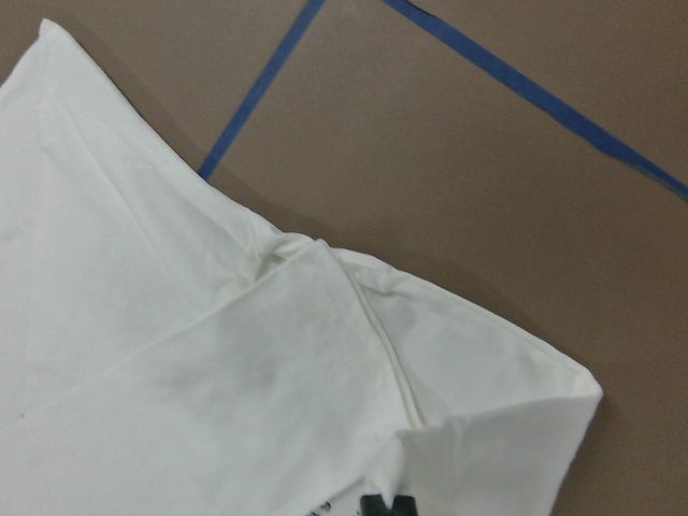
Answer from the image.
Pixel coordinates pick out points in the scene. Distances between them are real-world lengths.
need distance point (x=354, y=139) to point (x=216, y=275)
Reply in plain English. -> approx 127 millimetres
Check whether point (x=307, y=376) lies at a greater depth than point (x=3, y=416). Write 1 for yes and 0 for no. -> 0
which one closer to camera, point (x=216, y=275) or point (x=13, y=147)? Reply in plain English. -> Point (x=216, y=275) sits closer.
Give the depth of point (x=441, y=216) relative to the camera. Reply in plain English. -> Somewhere near 289 millimetres.
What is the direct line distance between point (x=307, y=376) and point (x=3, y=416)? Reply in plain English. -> About 272 millimetres, straight-line.
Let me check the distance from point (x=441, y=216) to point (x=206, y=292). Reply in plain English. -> approx 163 millimetres
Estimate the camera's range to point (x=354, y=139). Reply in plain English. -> Point (x=354, y=139) sits about 306 millimetres away.
